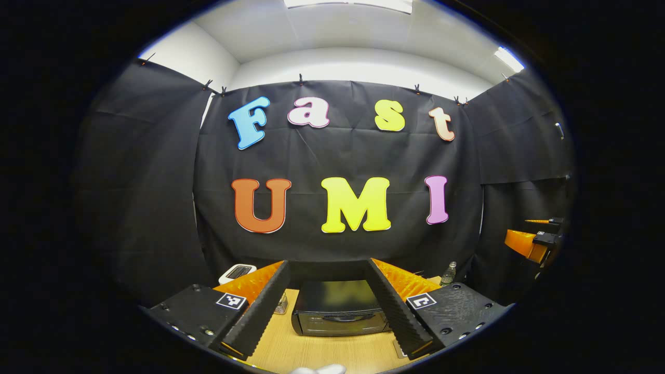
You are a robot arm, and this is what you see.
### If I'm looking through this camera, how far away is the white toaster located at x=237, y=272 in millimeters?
~514 millimeters.

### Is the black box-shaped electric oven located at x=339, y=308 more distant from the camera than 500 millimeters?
No.

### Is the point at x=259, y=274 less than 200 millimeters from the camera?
Yes.

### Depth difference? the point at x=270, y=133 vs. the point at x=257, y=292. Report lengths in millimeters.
~650 millimeters.

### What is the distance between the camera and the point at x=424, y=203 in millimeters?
~704 millimeters.

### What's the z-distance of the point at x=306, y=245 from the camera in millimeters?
~679 millimeters.

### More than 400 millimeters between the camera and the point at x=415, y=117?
Yes.

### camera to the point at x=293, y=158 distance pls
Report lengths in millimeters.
~731 millimeters.

